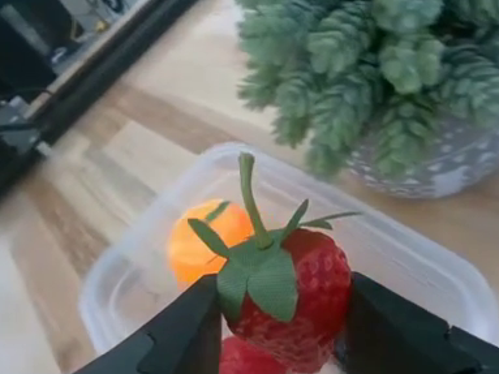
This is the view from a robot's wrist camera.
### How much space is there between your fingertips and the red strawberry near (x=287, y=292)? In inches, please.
0.8 inches.

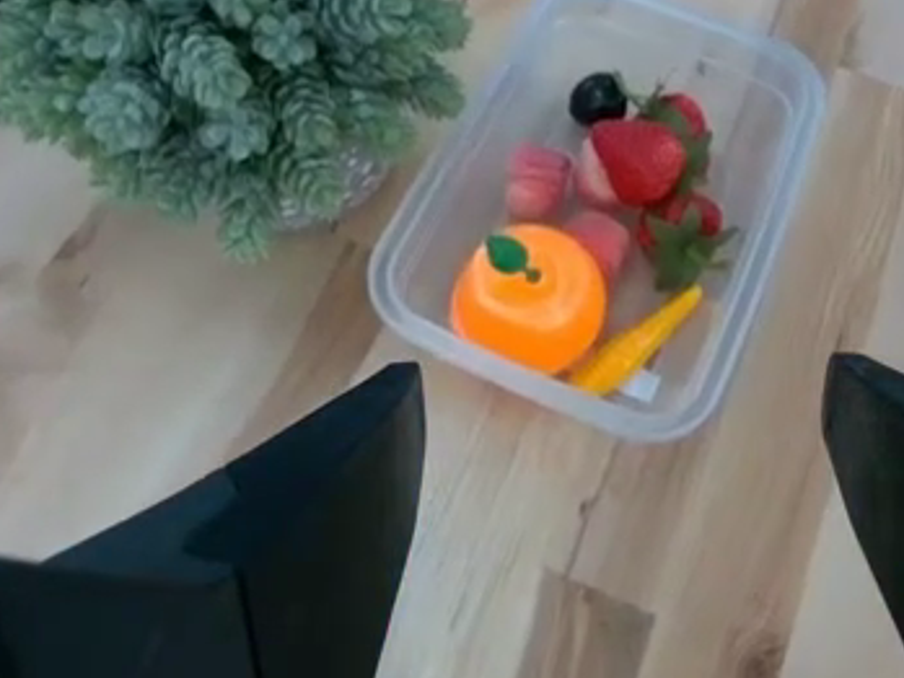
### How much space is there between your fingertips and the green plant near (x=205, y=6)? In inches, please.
7.5 inches.

